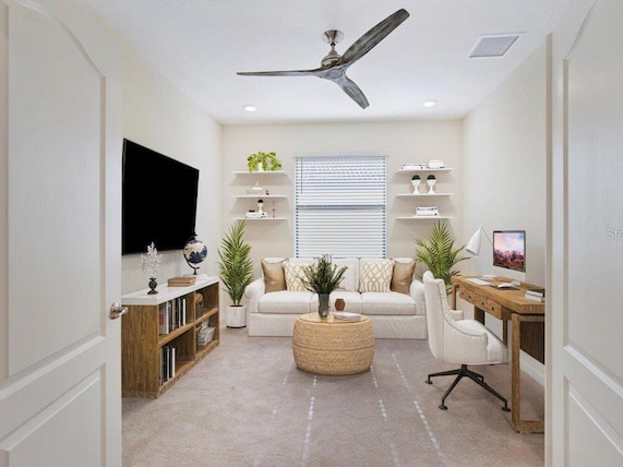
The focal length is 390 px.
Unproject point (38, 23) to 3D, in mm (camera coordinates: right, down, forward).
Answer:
(-738, -569, 1086)

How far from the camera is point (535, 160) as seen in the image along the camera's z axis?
3.28 m

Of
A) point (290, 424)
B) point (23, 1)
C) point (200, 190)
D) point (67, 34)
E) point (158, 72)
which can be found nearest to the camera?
point (23, 1)

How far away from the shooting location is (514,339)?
2495 mm

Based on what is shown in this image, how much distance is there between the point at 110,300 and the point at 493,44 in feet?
10.9

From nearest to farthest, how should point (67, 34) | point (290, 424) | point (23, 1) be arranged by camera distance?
point (23, 1), point (67, 34), point (290, 424)

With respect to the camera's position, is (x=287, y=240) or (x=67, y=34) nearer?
(x=67, y=34)

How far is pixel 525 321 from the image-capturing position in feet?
8.13

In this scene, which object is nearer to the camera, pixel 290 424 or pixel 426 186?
pixel 290 424

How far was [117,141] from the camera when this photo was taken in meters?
1.55

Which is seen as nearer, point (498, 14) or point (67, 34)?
point (67, 34)

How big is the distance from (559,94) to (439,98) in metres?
3.52

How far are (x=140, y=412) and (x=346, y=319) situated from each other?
67.9 inches

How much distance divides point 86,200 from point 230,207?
443 centimetres

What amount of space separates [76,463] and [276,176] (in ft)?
15.5

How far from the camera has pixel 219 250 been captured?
550 cm

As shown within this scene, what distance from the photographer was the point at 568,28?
1.18 meters

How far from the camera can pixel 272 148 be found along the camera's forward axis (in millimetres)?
5662

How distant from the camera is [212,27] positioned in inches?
116

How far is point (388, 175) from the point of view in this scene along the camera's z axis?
552 cm

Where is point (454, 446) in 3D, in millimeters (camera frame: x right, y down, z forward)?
(820, 1222, 2235)

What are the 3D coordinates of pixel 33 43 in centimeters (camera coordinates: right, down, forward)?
(-74, -50, 106)

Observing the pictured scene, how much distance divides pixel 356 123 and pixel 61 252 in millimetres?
4832
